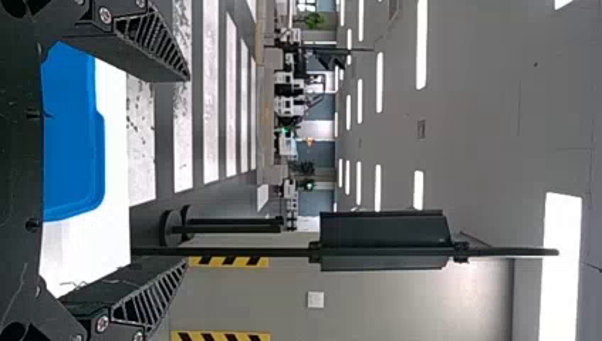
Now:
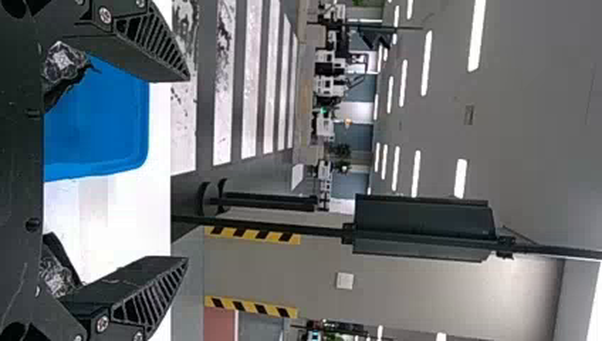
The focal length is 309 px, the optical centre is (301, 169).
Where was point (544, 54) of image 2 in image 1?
[479, 73]
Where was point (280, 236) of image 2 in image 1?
[247, 260]
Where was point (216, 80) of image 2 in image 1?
[174, 106]
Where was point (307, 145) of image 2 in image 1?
[271, 165]
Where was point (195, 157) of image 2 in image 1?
[155, 185]
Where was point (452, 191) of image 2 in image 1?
[411, 202]
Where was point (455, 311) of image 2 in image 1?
[422, 319]
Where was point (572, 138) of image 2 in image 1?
[509, 147]
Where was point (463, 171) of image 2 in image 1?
[420, 182]
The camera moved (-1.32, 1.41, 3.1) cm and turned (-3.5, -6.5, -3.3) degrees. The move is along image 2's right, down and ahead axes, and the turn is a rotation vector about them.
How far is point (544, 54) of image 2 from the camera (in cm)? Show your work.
Same point in image 1: (479, 73)
Lens distortion: small
Corrected for the turn = (479, 73) rotated by (3.5, 6.5, 3.3) degrees = (540, 56)
Disparity in x = 540 − 544 = -4 px, too small to triangulate
Estimated depth ≈ 262.7 cm
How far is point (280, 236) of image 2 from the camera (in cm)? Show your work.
Same point in image 1: (247, 260)
Lens distortion: small
Corrected for the turn = (247, 260) rotated by (3.5, 6.5, 3.3) degrees = (279, 237)
Disparity in x = 279 − 280 = -1 px, too small to triangulate
Estimated depth ≈ 244.3 cm
